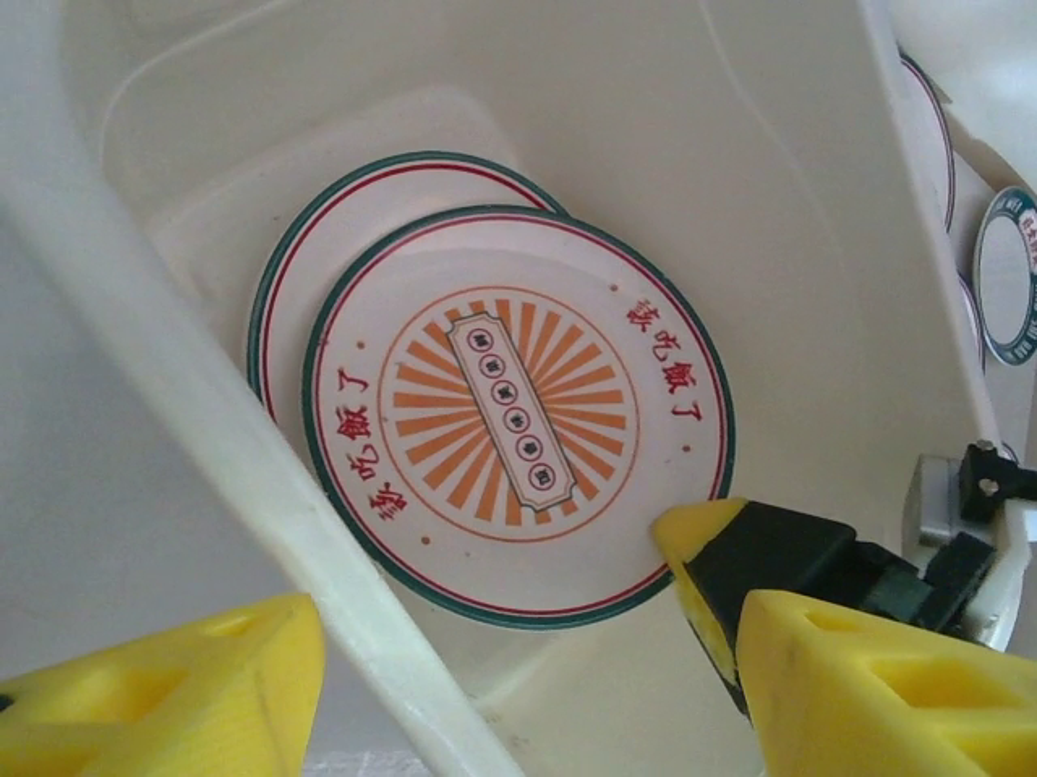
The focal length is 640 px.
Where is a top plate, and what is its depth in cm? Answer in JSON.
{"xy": [1007, 243], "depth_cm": 65.2}
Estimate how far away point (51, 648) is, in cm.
22.7
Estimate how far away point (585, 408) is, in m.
0.281
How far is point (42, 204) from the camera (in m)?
0.082
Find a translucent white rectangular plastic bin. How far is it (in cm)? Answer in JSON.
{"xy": [721, 133], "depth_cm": 25.3}
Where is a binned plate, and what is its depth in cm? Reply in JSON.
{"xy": [516, 395], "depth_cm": 27.2}
